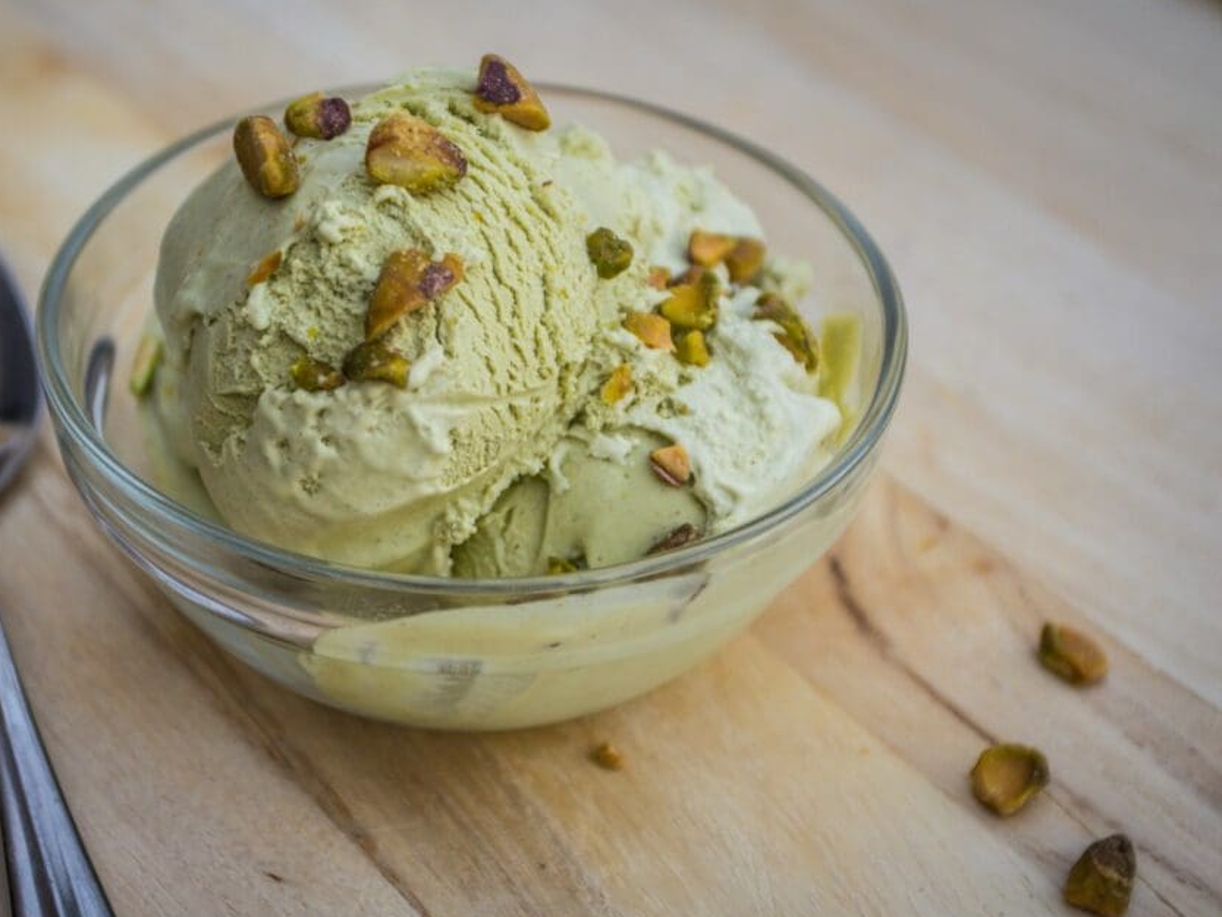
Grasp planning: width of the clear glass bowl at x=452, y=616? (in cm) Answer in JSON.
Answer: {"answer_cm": 9.3}
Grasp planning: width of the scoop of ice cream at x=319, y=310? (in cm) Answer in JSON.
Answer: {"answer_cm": 5.8}
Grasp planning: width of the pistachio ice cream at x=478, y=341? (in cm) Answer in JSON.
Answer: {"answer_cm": 8.4}
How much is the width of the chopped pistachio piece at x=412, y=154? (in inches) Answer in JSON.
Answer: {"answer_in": 0.3}
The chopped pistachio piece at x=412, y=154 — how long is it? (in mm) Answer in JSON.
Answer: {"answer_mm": 12}
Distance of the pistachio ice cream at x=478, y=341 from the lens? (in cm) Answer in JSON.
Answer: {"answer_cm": 24.7}
